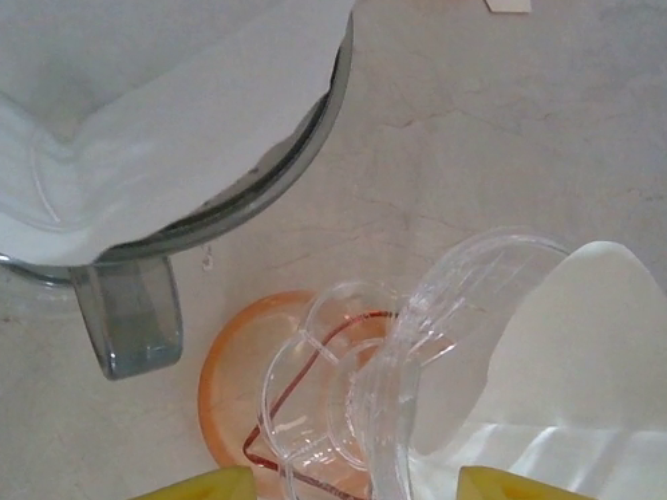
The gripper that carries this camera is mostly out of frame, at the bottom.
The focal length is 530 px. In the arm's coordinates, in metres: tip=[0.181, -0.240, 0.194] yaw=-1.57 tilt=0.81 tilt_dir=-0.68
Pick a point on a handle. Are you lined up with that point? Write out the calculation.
Handle: pixel (126, 299)
Where the gripper would land, going straight down: (144, 420)
Error right in the picture ≈ -0.038 m
Error up in the picture ≈ 0.034 m
Picture right, in the arm's axes = (cos(yaw), sin(yaw)) = (cos(-1.57), sin(-1.57)) = (0.001, -1.000)
Picture up, in the arm's axes = (-sin(yaw), cos(yaw)) = (1.000, 0.001)
Move = error right * picture right + error up * picture up = -0.038 * (0.001, -1.000) + 0.034 * (1.000, 0.001) = (0.034, 0.038) m
New position = tip + move = (0.181, -0.240) + (0.034, 0.038) = (0.215, -0.202) m
Distance to move = sqrt(0.034^2 + 0.038^2) = 0.051 m
Lined up (within 0.02 m)? 0.051 >= 0.02, so no
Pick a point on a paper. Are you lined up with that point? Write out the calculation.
Paper: pixel (594, 366)
Where the gripper would land, going straight down: (144, 420)
Error right in the picture ≈ 0.084 m
Error up in the picture ≈ 0.022 m
Picture right, in the arm's axes = (cos(yaw), sin(yaw)) = (cos(-1.57), sin(-1.57)) = (0.001, -1.000)
Picture up, in the arm's axes = (-sin(yaw), cos(yaw)) = (1.000, 0.001)
Move = error right * picture right + error up * picture up = 0.084 * (0.001, -1.000) + 0.022 * (1.000, 0.001) = (0.022, -0.084) m
New position = tip + move = (0.181, -0.240) + (0.022, -0.084) = (0.203, -0.324) m
Distance to move = sqrt(0.022^2 + (-0.084)^2) = 0.087 m
Lined up (within 0.02 m)? 0.087 >= 0.02, so no
